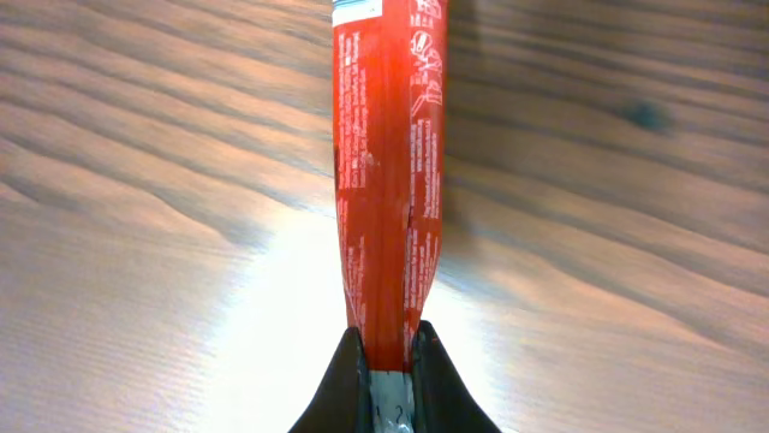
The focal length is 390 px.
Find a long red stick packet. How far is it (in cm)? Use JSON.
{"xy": [388, 30], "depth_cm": 8.8}
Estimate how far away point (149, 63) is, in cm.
14.5
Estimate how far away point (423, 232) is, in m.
0.089
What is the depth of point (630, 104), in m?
0.129
